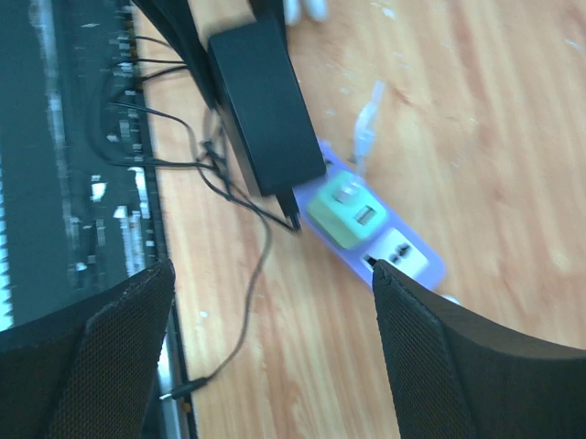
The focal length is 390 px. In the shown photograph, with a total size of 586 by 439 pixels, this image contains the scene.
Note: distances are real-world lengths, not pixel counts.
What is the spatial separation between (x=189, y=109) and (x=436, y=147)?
20.2 cm

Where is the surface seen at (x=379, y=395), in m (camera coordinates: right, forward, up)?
(0.064, 0.290, -0.130)

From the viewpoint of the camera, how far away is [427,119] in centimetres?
31.7

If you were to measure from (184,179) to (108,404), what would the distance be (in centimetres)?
23.7

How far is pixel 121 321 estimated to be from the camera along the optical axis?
0.328ft

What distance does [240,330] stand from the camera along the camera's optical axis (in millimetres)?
298

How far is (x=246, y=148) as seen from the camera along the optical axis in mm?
157

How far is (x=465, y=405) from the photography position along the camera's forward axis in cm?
7.1

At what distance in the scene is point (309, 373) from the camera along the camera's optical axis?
0.293 m

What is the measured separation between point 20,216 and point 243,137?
9.94 inches

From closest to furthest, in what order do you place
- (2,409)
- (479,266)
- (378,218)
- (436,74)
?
(2,409)
(378,218)
(479,266)
(436,74)

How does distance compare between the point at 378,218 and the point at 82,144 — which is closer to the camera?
the point at 378,218

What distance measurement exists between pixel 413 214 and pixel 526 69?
6.08 inches

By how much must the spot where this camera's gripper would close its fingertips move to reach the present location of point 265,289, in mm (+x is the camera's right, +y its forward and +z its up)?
(-14, 153, -35)

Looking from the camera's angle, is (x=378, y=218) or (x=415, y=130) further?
(x=415, y=130)

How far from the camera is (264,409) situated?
0.953 ft

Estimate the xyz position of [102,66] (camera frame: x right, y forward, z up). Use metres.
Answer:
(-0.161, 0.328, 0.130)

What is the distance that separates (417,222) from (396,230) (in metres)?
0.041

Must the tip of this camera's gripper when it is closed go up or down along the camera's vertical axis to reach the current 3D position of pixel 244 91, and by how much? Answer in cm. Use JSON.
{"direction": "up", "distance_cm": 6.9}

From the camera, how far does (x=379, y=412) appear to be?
28.9 cm

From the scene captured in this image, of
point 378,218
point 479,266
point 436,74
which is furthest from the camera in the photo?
point 436,74

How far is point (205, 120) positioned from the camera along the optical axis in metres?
0.320

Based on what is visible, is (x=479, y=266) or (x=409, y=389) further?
(x=479, y=266)

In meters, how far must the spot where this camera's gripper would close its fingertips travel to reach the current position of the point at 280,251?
0.156

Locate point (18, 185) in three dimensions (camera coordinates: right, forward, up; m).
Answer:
(-0.222, 0.313, 0.028)

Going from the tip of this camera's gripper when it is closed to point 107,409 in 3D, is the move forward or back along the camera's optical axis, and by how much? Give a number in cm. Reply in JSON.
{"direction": "back", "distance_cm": 5.6}

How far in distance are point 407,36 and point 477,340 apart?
0.314 meters
